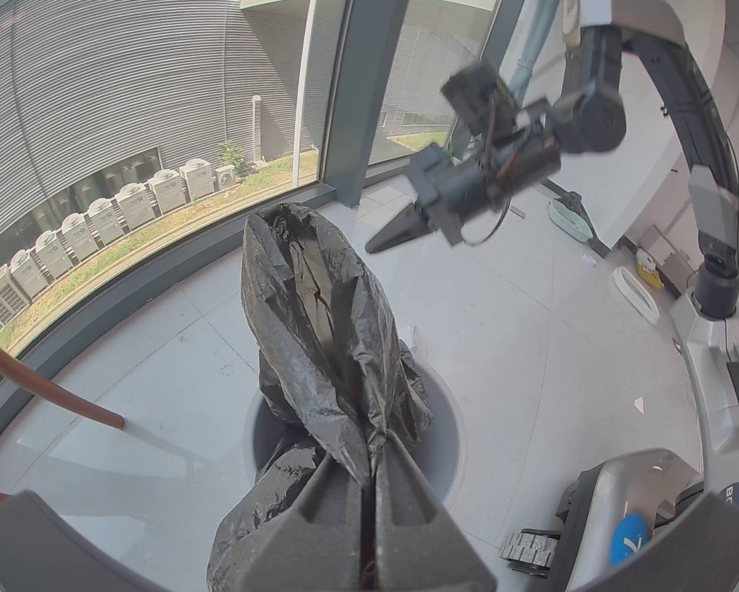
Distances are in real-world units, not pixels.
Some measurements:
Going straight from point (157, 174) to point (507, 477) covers 105.0 cm.
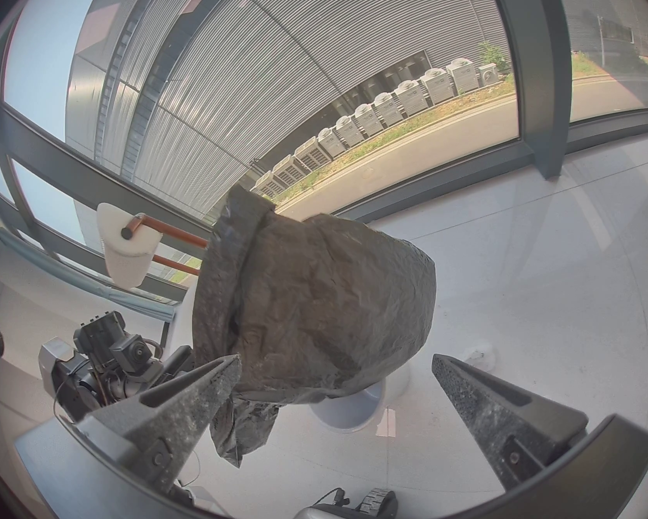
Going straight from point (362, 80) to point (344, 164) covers 30.1 cm.
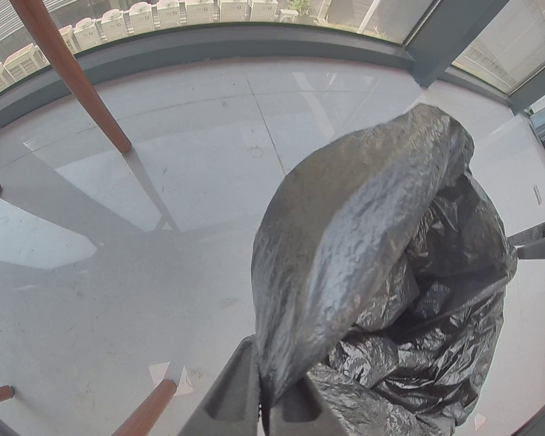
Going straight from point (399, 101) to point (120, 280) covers 83.2 cm.
